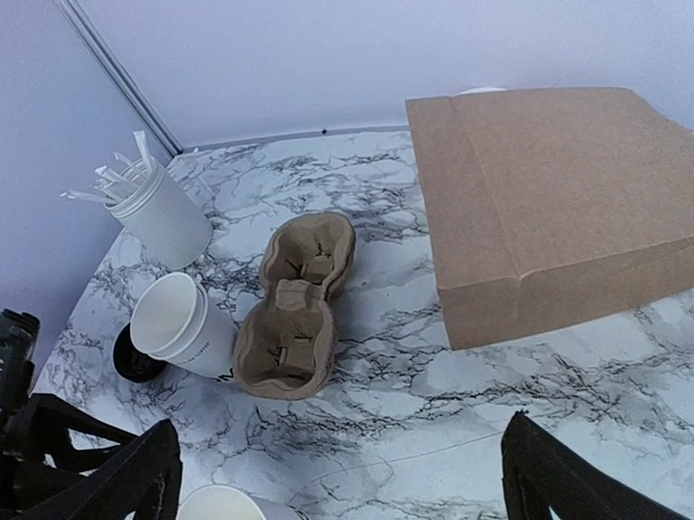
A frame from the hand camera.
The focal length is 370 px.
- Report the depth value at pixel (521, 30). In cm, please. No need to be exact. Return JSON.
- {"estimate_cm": 39}
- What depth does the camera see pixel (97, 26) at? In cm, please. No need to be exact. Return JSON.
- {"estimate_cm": 60}
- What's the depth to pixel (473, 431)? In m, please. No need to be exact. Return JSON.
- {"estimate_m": 0.29}
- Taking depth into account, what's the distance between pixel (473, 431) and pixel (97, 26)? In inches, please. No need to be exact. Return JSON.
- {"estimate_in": 38}
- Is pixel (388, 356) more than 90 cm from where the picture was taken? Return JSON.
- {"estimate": false}
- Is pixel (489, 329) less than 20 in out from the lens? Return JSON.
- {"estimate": true}
